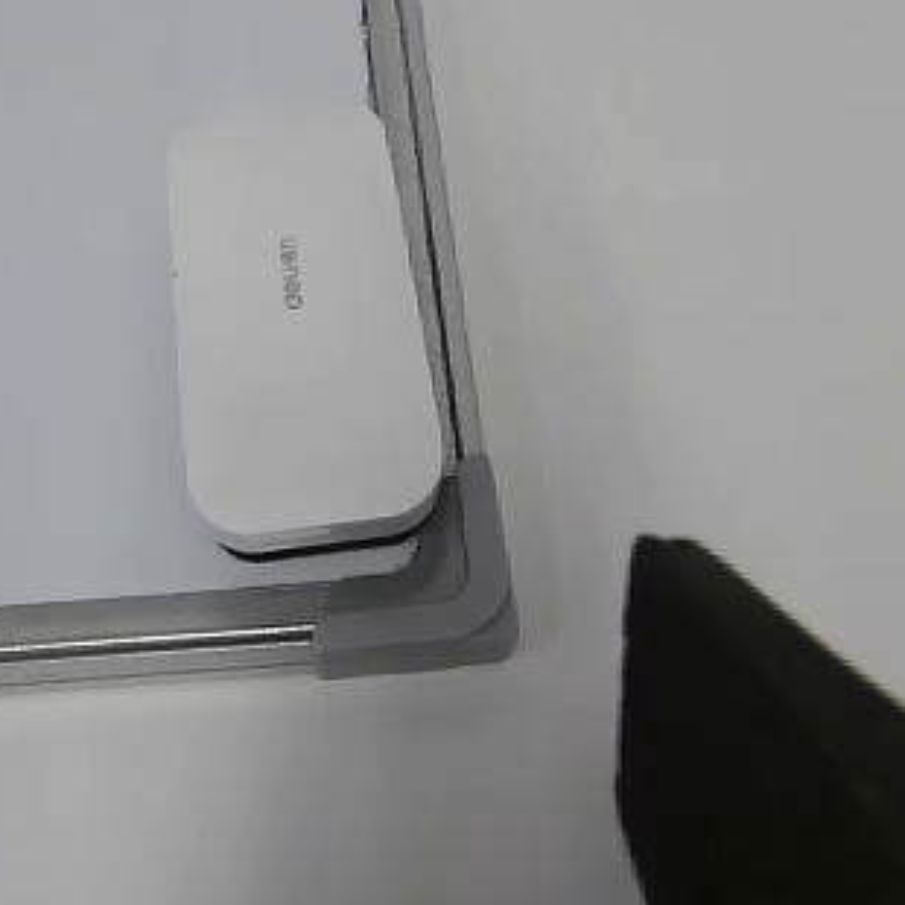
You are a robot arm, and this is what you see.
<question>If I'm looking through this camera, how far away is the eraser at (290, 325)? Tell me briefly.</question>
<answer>The estimated depth of the eraser at (290, 325) from the camera is 35.0 cm.</answer>
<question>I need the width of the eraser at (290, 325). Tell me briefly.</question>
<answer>The eraser at (290, 325) is roughly 5.9 cm across.</answer>
